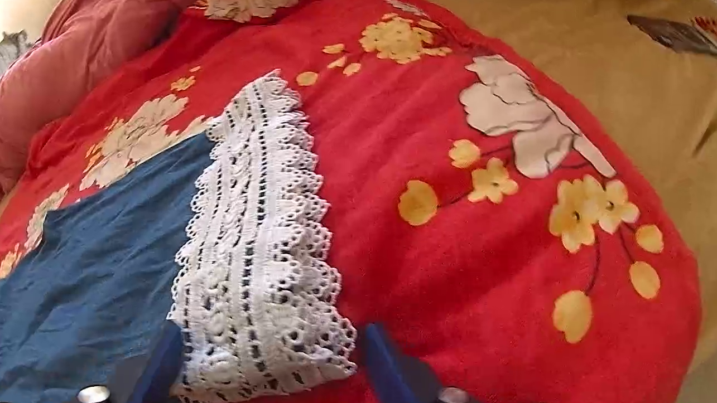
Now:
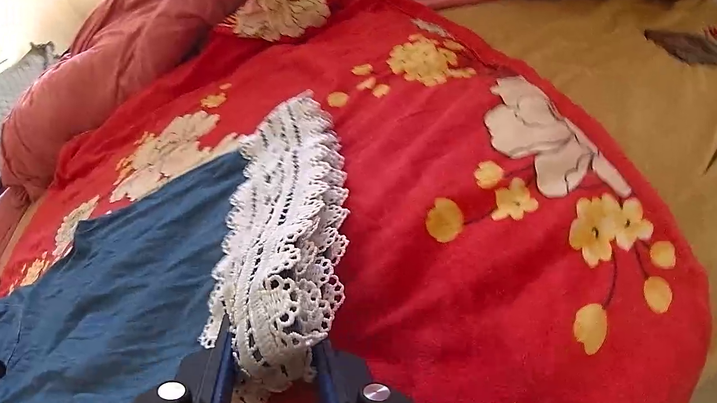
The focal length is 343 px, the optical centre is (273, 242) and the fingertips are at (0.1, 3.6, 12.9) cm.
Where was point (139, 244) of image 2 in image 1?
[107, 232]
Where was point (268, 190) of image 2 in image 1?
[234, 173]
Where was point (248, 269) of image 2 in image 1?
[212, 254]
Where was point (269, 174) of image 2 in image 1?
[235, 155]
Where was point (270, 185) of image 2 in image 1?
[236, 167]
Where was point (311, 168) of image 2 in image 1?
[279, 150]
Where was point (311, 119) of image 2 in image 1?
[278, 98]
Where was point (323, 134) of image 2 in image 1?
[291, 113]
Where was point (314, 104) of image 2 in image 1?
[281, 83]
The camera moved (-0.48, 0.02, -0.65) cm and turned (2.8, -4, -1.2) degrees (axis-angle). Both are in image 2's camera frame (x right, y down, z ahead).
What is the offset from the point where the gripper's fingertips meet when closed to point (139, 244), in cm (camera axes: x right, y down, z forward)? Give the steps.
In image 1: (107, 232)
Lens distortion: too large to triangulate
Depth: about 25.4 cm
Right of the camera: about -10.5 cm
Down from the camera: about 0.2 cm
Offset = (right, down, depth) - fingertips = (-10.5, 0.2, 25.4) - (0.1, 3.6, 12.9) = (-10.6, -3.4, 12.5) cm
Would closing now pinch that exact spot? no
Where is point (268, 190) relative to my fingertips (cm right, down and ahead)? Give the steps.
In image 1: (234, 173)
Lens distortion: small
With the camera's turn undone = (234, 173) rotated by (-2.8, 4, 1.2) degrees = (260, 190)
Disparity in x = 260 - 268 = -8 px, too small to triangulate
Depth: about 18.5 cm
Right of the camera = (x - centre x) * depth / focal length = (268 - 273) * 18.5 / 343 = -0.3 cm
Down from the camera = (y - centre y) * depth / focal length = (190 - 242) * 18.5 / 343 = -2.8 cm
Offset = (right, down, depth) - fingertips = (-0.3, -2.8, 18.5) - (0.1, 3.6, 12.9) = (-0.4, -6.4, 5.6) cm
Would closing now pinch that exact spot? no
